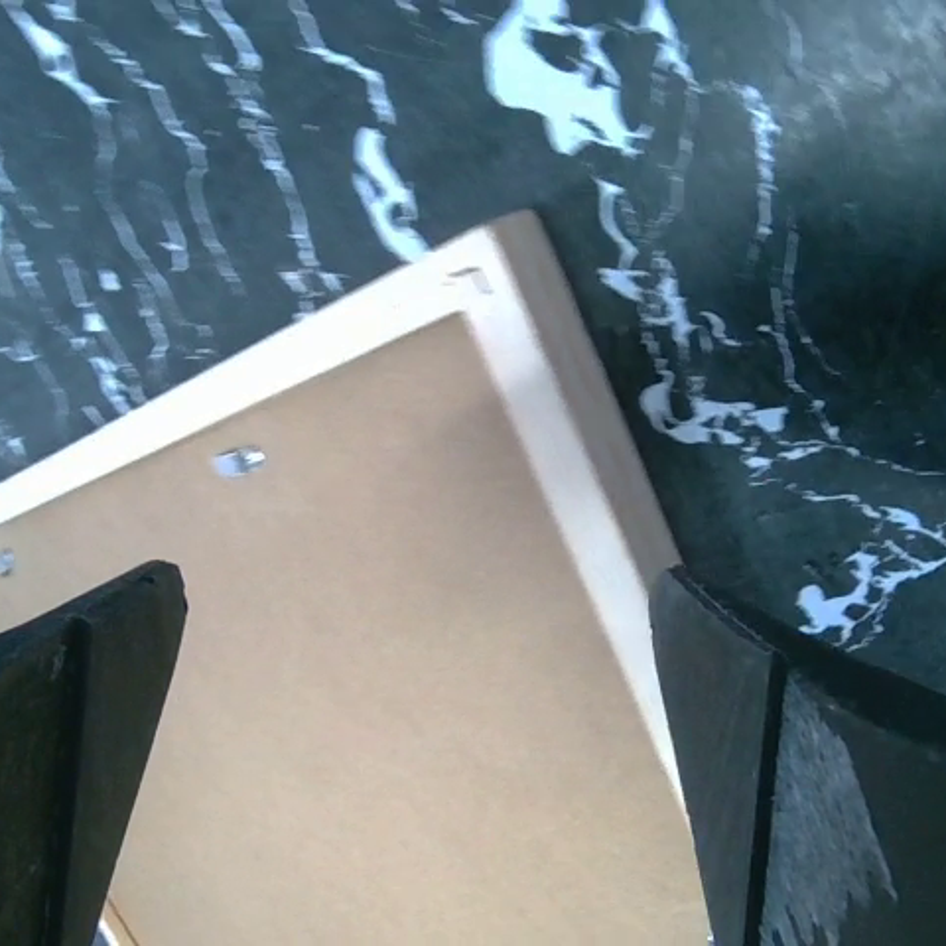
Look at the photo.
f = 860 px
Exercise: find the lateral displacement from the fingertips to the brown board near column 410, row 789. Use centimetres.
Answer:
0.8 left
Estimate the distance from the camera to the brown board. Use centimetres. Just the number.
Answer:
30.4
